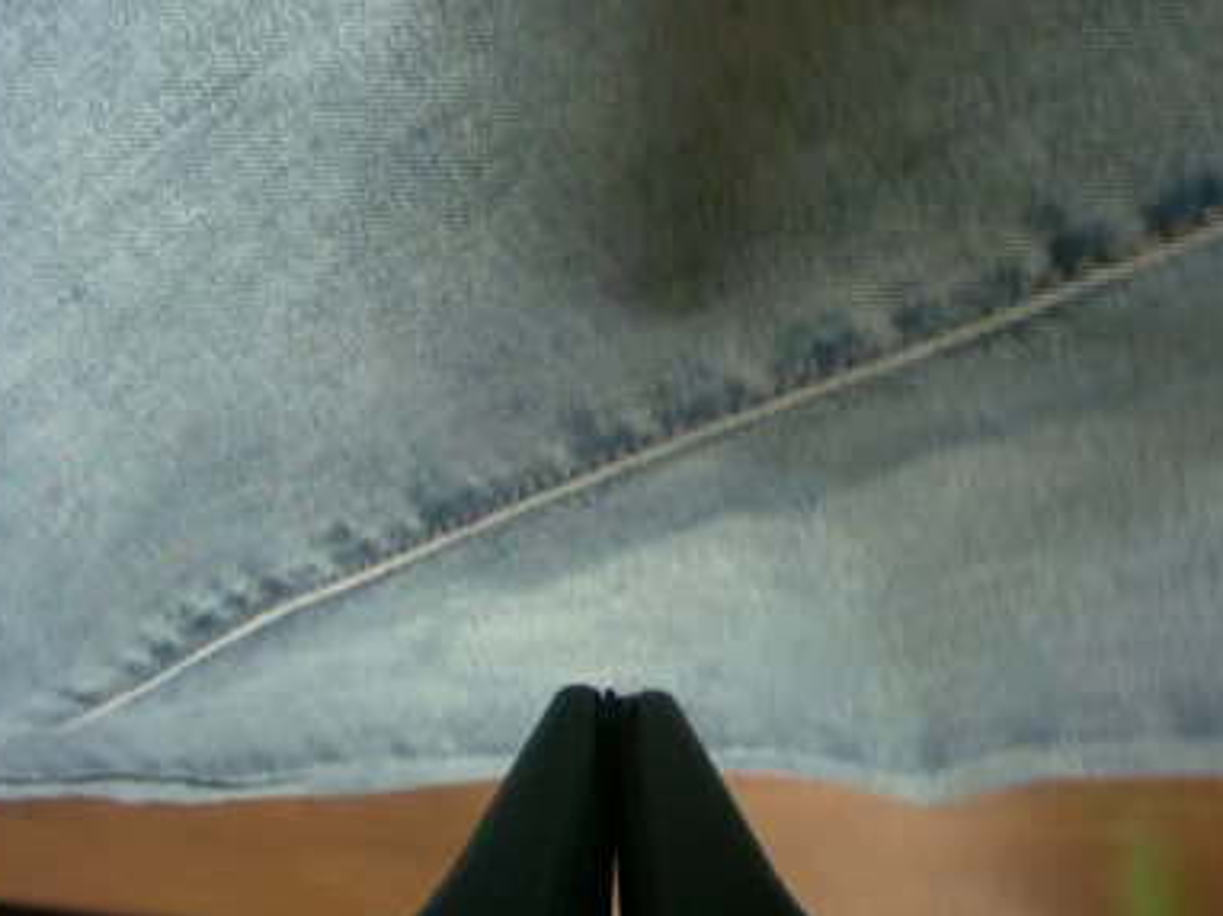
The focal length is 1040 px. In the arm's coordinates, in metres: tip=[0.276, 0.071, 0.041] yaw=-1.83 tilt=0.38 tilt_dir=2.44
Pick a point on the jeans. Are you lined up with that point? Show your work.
Jeans: at (818, 261)
Where the gripper would land: (682, 370)
Offset right in the image ≈ 0.015 m
Offset up in the image ≈ 0.019 m
Image right, in the arm's axes = (cos(yaw), sin(yaw)) = (cos(-1.83), sin(-1.83)) = (-0.256, -0.967)
Image up, in the arm's axes = (-sin(yaw), cos(yaw)) = (0.967, -0.256)
Move = offset right × image right + offset up × image up = 0.015 × (-0.256, -0.967) + 0.019 × (0.967, -0.256) = (0.015, -0.019) m
New position = tip + move = (0.276, 0.071) + (0.015, -0.019) = (0.291, 0.052) m
Distance to move = √(0.015² + (-0.019)²) = 0.024 m
Lined up (within 0.02 m)? 0.024 ≥ 0.02, so no
